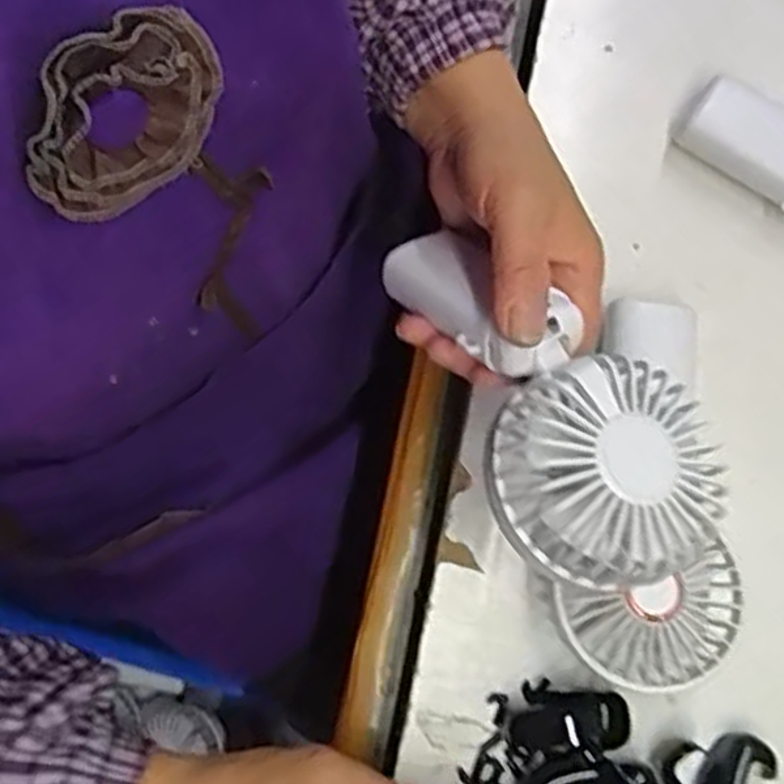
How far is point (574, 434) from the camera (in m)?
0.330
